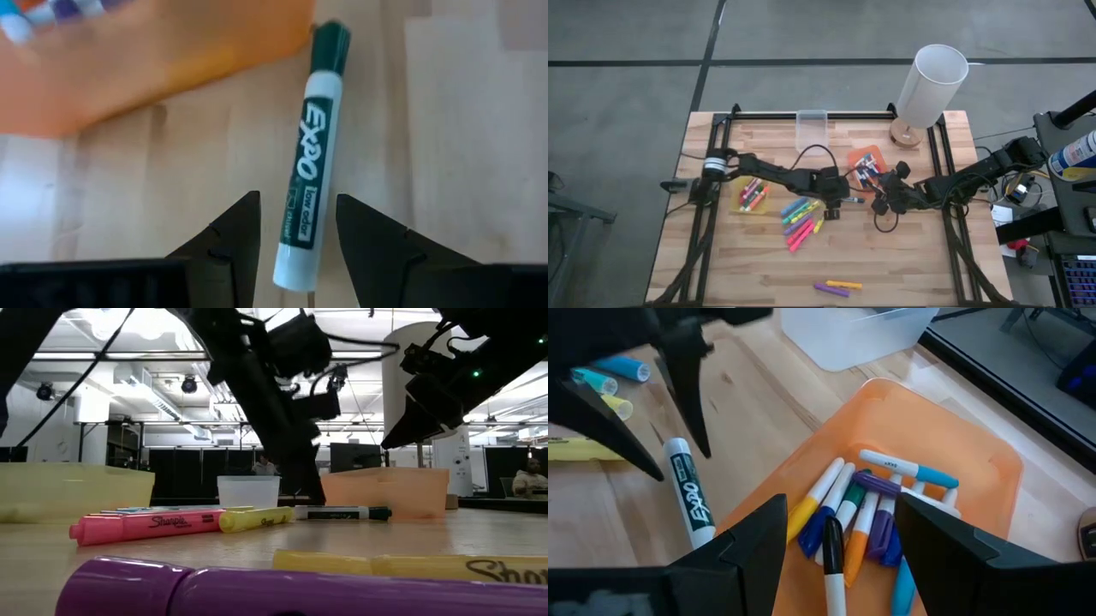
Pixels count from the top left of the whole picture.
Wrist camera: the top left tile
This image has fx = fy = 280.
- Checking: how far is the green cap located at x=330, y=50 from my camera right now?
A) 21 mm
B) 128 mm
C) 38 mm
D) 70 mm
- B
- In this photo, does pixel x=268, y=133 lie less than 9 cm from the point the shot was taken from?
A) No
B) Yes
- A
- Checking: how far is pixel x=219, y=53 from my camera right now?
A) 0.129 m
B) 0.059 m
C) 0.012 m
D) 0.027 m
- A
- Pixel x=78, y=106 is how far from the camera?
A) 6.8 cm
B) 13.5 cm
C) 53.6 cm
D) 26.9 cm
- B
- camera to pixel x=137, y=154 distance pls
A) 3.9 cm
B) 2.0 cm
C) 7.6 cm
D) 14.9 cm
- D
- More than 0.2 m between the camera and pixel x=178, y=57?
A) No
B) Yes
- A
